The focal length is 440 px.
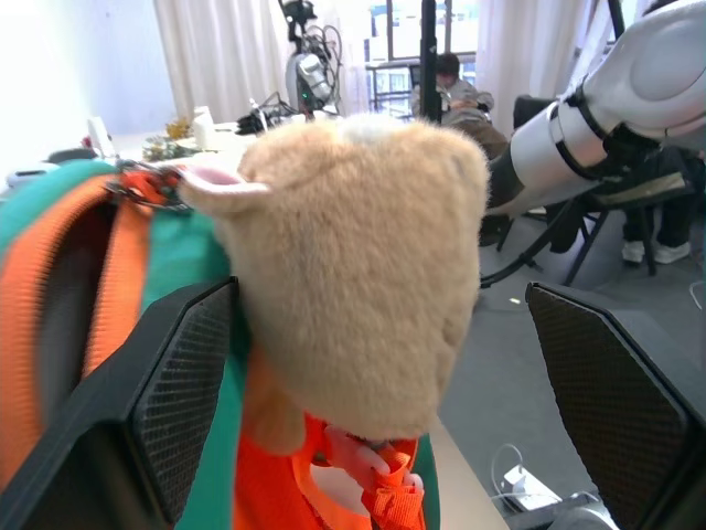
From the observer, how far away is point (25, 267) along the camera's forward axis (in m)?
0.091

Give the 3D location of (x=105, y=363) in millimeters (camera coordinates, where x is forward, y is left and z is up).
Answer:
(64, 37, -15)

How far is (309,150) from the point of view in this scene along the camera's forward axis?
92 millimetres

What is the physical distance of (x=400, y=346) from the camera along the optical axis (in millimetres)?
97

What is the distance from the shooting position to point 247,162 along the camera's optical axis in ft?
0.322

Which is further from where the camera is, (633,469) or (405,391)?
(405,391)

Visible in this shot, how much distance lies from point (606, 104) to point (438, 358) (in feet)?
0.883

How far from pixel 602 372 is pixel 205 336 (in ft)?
0.234

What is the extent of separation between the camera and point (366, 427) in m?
0.100

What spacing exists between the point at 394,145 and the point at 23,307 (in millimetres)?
83

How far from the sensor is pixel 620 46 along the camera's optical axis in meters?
0.270

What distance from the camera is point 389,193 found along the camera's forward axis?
0.090m

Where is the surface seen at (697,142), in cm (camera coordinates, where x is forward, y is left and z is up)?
(26.3, -21.1, 7.6)

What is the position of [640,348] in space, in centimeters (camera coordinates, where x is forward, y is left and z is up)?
(7.0, -4.7, -1.3)

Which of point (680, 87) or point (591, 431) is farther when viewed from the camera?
point (680, 87)

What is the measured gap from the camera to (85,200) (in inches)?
4.41

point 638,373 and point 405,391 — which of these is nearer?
point 638,373

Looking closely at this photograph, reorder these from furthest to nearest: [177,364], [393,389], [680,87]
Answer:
[680,87] → [393,389] → [177,364]

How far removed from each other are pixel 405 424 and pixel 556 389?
35mm

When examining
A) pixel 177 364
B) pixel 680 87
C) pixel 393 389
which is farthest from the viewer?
pixel 680 87

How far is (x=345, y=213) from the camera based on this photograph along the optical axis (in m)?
0.090

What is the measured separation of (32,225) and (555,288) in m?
0.118
